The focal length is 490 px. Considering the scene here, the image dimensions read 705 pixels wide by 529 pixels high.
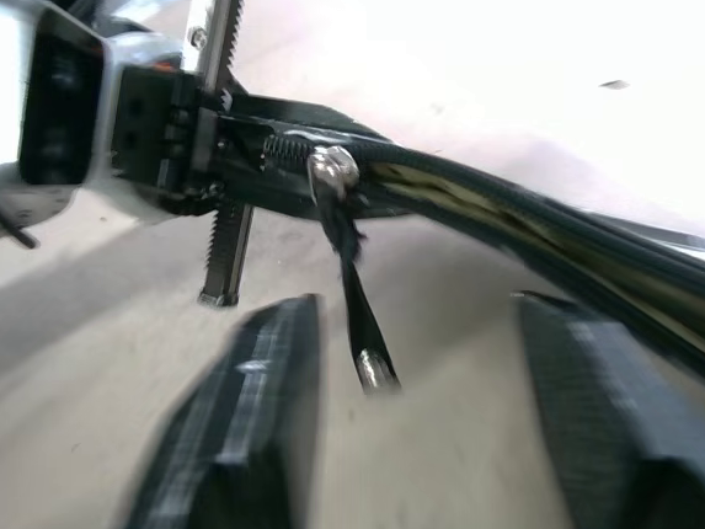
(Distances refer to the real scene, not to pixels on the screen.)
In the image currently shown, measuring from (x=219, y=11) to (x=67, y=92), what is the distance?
0.173 feet

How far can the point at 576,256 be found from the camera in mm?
100

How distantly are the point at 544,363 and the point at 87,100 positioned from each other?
143mm

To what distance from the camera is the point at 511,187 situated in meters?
0.105

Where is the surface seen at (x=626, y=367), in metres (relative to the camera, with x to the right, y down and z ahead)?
(0.038, 0.014, 0.066)

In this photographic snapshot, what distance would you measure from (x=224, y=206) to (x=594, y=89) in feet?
0.594

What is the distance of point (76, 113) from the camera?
0.463 ft

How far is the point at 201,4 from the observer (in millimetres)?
154

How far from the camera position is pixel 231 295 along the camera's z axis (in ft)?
0.588

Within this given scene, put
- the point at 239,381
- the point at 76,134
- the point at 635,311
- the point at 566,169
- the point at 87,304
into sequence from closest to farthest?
the point at 239,381 → the point at 635,311 → the point at 76,134 → the point at 566,169 → the point at 87,304

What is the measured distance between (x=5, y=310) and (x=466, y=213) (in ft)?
1.025

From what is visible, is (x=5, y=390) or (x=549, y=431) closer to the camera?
(x=549, y=431)

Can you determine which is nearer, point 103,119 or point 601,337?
point 601,337

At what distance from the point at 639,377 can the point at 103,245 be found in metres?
0.310

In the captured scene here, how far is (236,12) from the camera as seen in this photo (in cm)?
15.7

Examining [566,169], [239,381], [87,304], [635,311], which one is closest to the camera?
[239,381]

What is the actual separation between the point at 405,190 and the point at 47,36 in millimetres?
99

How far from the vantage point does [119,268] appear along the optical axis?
28.6 centimetres

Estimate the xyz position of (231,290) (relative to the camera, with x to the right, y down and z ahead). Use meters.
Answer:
(-0.044, 0.010, 0.178)

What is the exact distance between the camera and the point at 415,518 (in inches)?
5.92

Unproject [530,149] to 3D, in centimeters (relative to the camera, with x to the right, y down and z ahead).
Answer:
(8.1, -5.2, 21.8)

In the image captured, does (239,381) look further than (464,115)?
No

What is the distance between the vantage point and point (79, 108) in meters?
0.141
